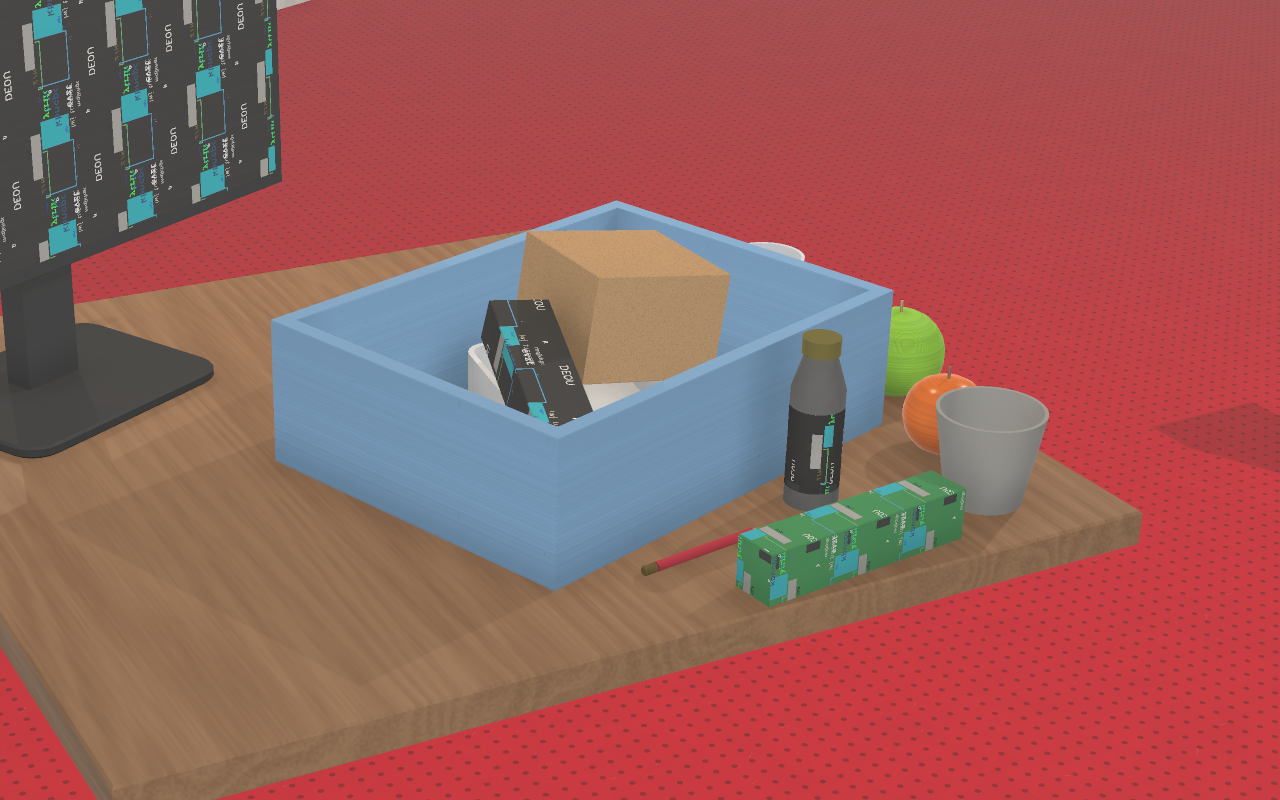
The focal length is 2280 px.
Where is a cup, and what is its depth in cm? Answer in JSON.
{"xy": [989, 444], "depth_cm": 172.0}
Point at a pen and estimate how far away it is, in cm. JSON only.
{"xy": [692, 553], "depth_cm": 166.9}
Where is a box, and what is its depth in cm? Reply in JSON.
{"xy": [849, 537], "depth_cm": 163.9}
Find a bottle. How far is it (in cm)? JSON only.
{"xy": [815, 423], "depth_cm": 172.0}
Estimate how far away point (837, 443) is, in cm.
173.5
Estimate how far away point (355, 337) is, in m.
1.807
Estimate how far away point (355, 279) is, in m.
2.159
